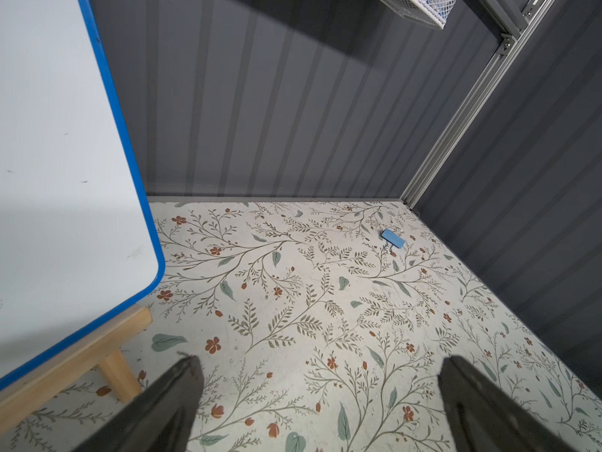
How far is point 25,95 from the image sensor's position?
0.452 feet

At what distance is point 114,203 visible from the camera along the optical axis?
18.2 cm

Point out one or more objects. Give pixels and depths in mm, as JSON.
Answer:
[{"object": "blue-framed whiteboard", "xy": [35, 156], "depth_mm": 145}]

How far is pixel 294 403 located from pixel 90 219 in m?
0.24

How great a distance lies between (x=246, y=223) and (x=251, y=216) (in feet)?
0.08

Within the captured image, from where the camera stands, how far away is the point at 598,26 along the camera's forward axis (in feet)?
1.48

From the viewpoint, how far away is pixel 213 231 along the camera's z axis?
40.5 centimetres

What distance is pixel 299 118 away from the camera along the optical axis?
0.47 meters

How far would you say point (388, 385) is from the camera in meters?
0.32

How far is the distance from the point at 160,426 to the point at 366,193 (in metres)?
0.70

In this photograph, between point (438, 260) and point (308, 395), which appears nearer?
point (308, 395)

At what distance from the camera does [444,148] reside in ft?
2.30

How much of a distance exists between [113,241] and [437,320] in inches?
18.36

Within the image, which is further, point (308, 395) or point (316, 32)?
point (316, 32)

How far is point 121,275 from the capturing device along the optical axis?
7.68 inches

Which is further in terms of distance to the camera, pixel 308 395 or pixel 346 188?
pixel 346 188

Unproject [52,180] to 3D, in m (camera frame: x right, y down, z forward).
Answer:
(-0.139, -0.024, 0.153)

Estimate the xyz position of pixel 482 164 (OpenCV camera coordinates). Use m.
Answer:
(0.479, -0.152, 0.634)
